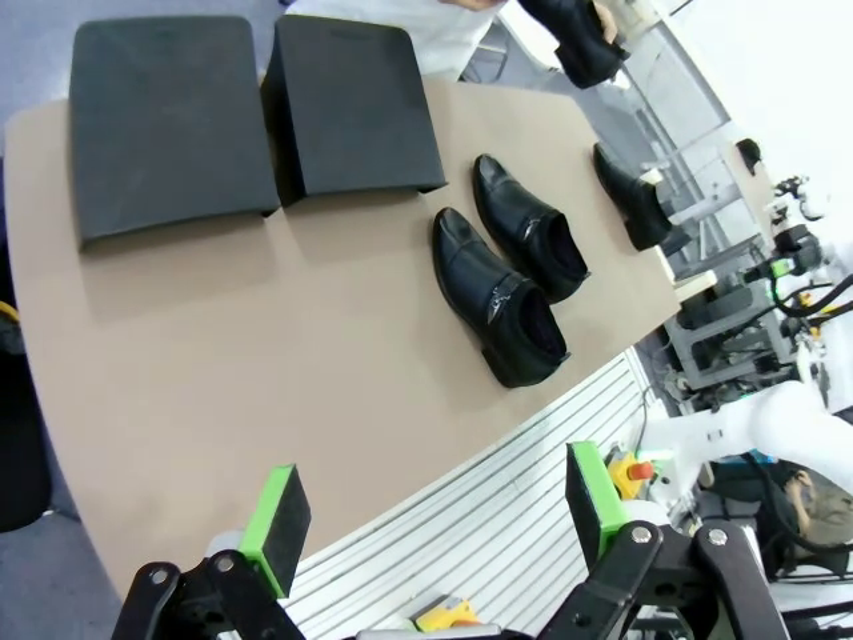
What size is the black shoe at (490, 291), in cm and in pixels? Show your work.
True size ≈ 26.8 cm
Edge pixels: (439, 212), (546, 376)
Apparent size = √((546 - 439)² + (376 - 212)²) = 196 px
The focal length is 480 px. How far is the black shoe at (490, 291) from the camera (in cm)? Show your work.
Distance from the camera = focal length × true size / apparent size = 480 × 26.8 / 196 = 65.6 cm
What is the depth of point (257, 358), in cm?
48.9
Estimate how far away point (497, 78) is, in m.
2.223
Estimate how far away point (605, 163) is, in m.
1.008
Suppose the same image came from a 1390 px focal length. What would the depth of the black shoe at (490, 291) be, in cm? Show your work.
Distance from the camera = focal length × true size / apparent size = 1390 × 26.8 / 196 = 190.1 cm
